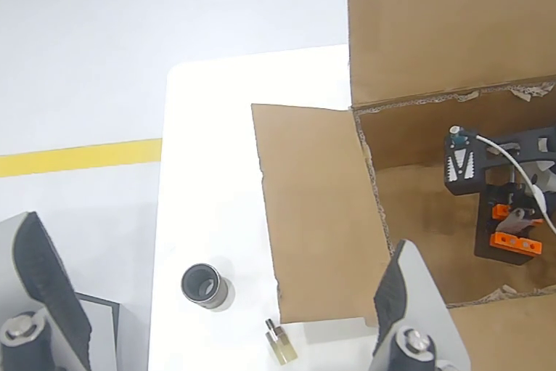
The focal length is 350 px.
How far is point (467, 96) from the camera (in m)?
0.393
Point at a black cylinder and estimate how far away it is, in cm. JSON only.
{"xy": [206, 287], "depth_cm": 44.9}
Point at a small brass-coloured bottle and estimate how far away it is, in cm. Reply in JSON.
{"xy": [281, 346], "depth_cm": 46.5}
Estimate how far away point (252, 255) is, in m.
0.519
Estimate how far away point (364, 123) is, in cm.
42.0
